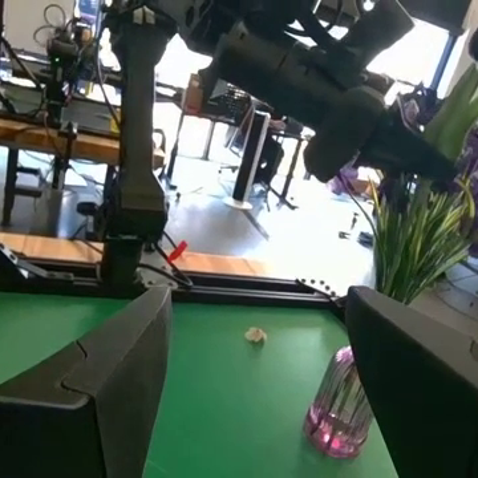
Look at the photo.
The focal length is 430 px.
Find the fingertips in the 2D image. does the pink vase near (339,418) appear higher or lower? Lower.
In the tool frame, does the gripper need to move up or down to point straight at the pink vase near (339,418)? Down.
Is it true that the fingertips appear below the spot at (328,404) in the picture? No.
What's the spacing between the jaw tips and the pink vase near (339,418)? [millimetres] 376 millimetres.
